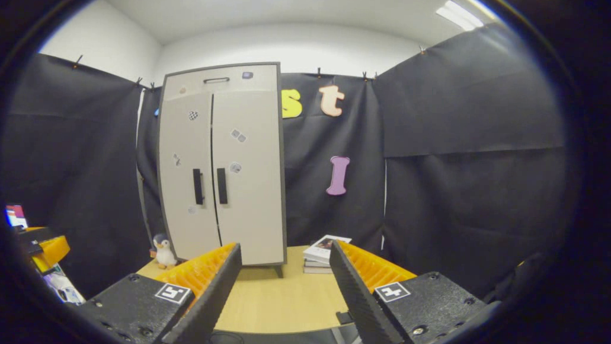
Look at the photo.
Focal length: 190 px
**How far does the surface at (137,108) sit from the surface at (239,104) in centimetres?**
106.3cm

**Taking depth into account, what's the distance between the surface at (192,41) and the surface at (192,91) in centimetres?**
141.2cm

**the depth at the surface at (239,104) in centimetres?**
64.9cm

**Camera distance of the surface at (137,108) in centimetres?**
91.3cm

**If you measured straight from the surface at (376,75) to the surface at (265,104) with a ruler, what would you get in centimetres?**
119.4cm

